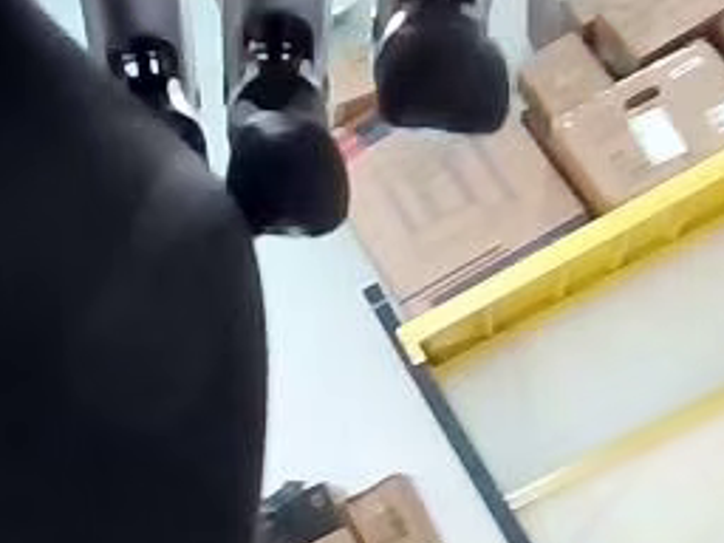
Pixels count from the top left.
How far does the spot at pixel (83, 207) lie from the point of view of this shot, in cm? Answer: 6.9 centimeters
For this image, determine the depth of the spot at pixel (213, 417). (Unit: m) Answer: 0.070 meters
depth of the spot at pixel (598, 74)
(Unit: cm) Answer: 130.8 centimeters
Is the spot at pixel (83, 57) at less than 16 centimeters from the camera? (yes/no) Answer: yes
